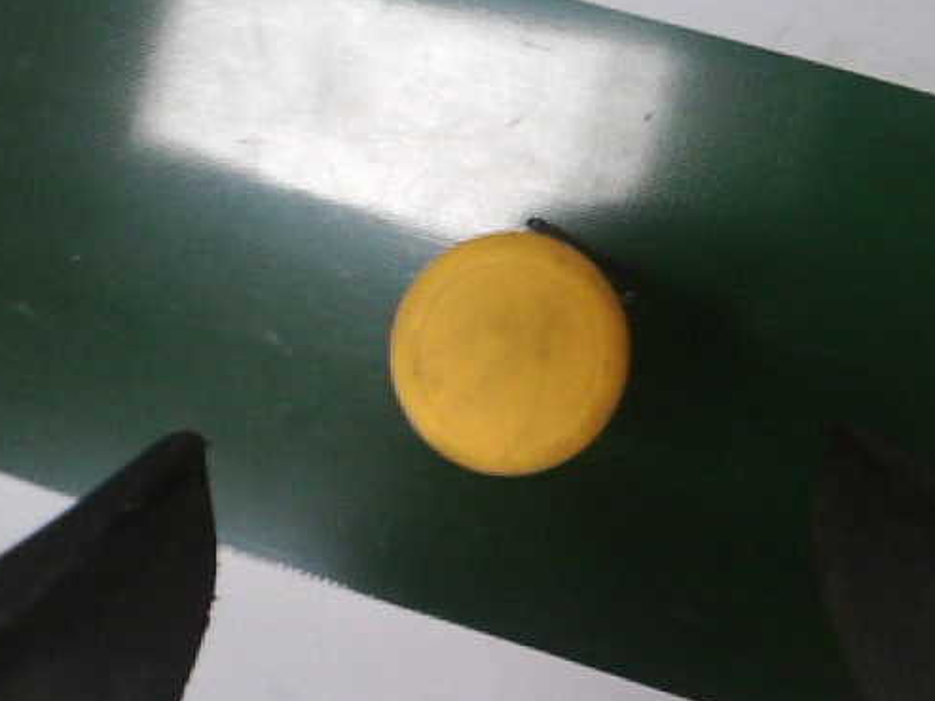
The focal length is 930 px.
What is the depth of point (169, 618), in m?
0.101
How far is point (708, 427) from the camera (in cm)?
21.7
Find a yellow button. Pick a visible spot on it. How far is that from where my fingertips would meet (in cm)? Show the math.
Where the fingertips would meet: at (537, 503), depth ≈ 11.7 cm
Yellow button: at (509, 349), depth ≈ 14.6 cm
Ahead = object depth - fingertip depth = 14.6 - 11.7 = 2.9 cm
Right of the fingertips ≈ -0.4 cm
Down from the fingertips ≈ -1.6 cm
Distance = √(ahead² + right² + down²) = √(2.9² + (-0.4)² + (-1.6)²) = 3.3 cm
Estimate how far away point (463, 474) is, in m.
0.222
